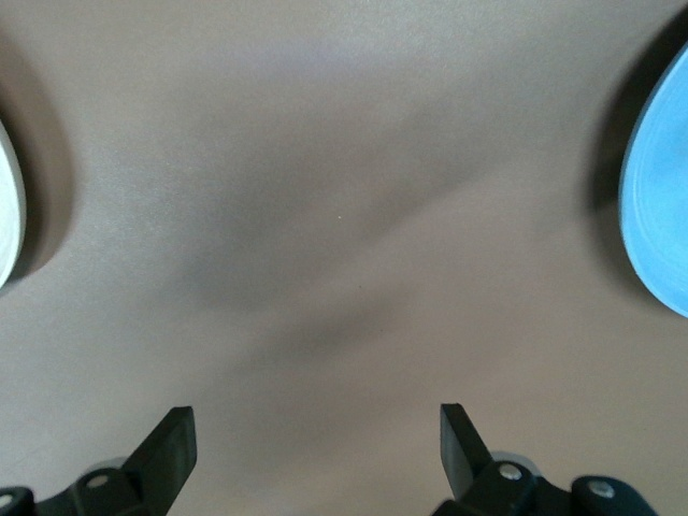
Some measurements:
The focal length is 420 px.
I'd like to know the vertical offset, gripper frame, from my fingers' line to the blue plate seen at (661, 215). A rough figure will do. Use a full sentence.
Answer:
In the eye-in-hand camera, the up/down gap between the gripper's aim and the blue plate seen at (661, 215) is 76 mm up.
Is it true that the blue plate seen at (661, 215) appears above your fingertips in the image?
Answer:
Yes.
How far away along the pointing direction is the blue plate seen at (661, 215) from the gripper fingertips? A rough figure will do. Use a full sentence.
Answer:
The blue plate seen at (661, 215) lies ahead of the gripper tips, along the gripper axis, by 65 mm.
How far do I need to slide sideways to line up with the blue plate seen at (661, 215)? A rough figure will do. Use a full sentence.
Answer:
To line the gripper up with the blue plate seen at (661, 215), it needs to move 180 mm right.
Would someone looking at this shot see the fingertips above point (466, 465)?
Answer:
Yes.
